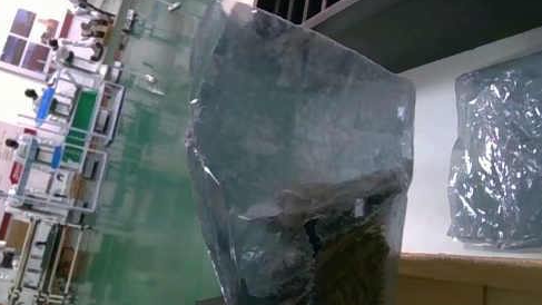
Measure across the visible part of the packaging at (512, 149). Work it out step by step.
True size ≈ 17.4 cm
Edges: (512, 60), (512, 247)
Apparent size = 247 − 60 = 187 px
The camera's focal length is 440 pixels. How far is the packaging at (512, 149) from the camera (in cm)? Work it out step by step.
Depth = focal length × true size ÷ apparent size = 440 × 17.4 ÷ 187 = 40.9 cm
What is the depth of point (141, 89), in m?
5.766
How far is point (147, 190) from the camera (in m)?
4.239
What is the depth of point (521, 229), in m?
0.360
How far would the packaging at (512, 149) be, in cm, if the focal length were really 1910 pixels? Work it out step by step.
Depth = focal length × true size ÷ apparent size = 1910 × 17.4 ÷ 187 = 177.7 cm
